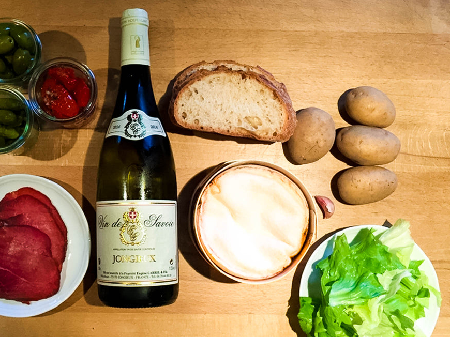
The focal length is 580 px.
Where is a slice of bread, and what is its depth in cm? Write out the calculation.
Location: (232, 102)
Endpoints: (173, 89), (295, 115)
Span in the image = sqrt((295 - 173)**2 + (115 - 89)**2) = 125 px
True span ~ 13.0 cm
Distance from the camera = focal length * true span / span in the image = 580 * 13.0 / 125 = 60.3 cm
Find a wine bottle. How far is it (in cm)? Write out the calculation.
Location: (137, 186)
Endpoints: (135, 9), (137, 305)
Span in the image = sqrt((137 - 135)**2 + (305 - 9)**2) = 296 px
True span ~ 29.0 cm
Distance from the camera = focal length * true span / span in the image = 580 * 29.0 / 296 = 56.8 cm
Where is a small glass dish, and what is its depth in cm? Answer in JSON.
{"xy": [19, 126], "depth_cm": 58.5}
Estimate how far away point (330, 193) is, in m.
0.64
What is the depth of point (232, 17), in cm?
64.6
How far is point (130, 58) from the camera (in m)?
0.56
